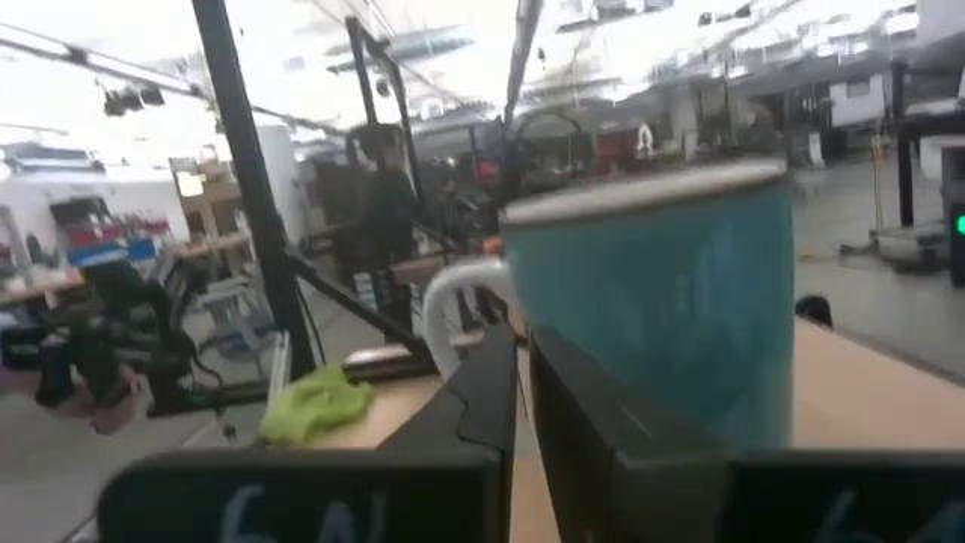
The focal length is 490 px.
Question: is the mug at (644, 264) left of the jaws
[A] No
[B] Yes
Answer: A

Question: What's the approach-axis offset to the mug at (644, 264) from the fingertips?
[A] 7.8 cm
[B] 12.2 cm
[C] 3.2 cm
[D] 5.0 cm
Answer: D

